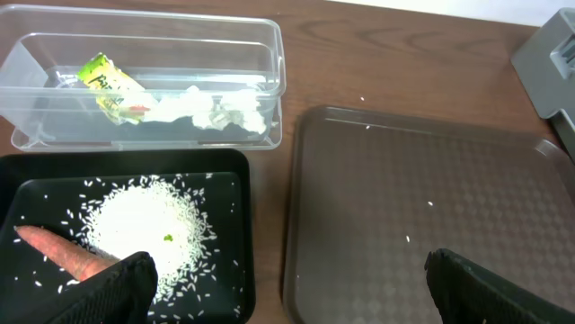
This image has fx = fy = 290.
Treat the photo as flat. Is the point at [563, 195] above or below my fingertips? The point at [563, 195] appears above the fingertips in the photo.
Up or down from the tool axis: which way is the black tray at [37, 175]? You'd move down.
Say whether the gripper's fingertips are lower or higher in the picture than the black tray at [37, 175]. The gripper's fingertips are lower in the picture.
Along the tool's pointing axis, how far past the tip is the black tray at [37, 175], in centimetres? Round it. Still 22 centimetres.
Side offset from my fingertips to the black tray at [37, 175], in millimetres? From here, 289 millimetres left.
